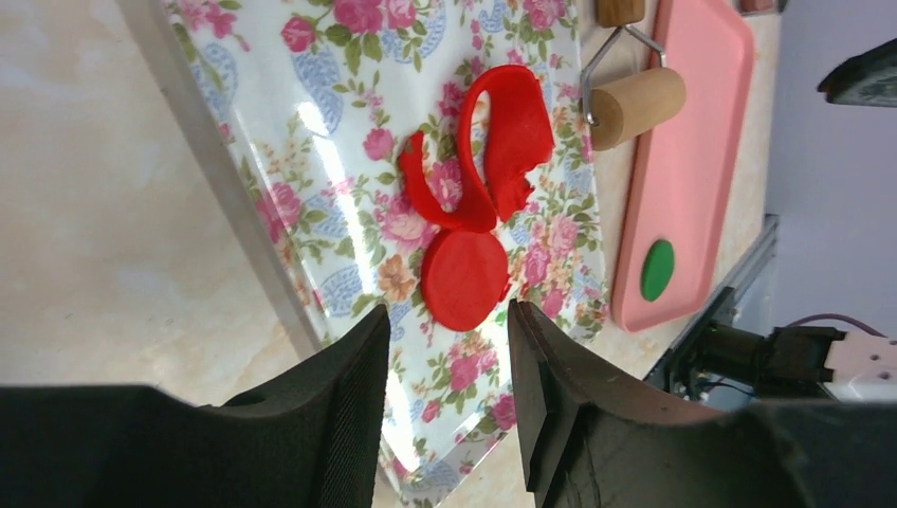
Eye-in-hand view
After a pan to centre the wooden roller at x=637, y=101 that stops halfway, on which side of centre does the wooden roller remain, right or left?
(1) left (2) right
2
Which vertical rule-of-thirds line is the wooden roller farther from: right or left?
(1) right (2) left
2
